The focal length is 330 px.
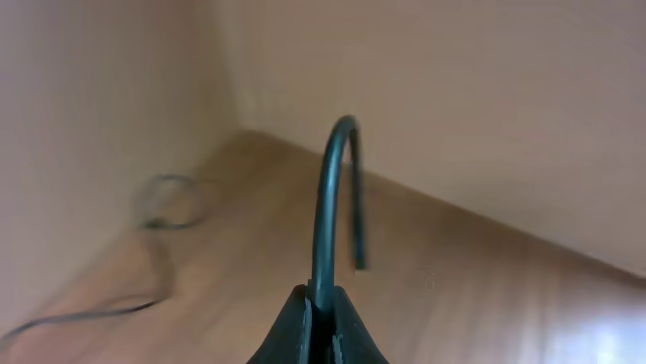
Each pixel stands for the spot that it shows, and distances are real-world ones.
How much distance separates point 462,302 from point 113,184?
0.56m

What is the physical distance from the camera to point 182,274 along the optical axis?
52.2 cm

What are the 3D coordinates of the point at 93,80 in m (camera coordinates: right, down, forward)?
(-0.299, -0.133, 0.429)

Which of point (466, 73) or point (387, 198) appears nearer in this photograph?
point (466, 73)

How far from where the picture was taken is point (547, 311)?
1.486 ft

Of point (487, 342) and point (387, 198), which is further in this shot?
point (387, 198)

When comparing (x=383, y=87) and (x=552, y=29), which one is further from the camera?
(x=383, y=87)

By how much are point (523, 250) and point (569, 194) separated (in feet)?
0.36

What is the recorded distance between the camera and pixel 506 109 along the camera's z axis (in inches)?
17.72

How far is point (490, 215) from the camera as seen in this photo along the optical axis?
22.16 inches

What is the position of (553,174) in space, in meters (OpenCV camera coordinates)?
(0.337, -0.009, 0.468)

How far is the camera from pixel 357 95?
56.9 cm

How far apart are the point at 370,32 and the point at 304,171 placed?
29.1 cm

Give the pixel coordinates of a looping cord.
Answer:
(325, 203)

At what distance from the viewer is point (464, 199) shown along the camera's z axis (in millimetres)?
576

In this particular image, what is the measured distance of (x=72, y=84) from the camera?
409mm

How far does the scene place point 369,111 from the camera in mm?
576

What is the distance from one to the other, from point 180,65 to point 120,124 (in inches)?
5.39
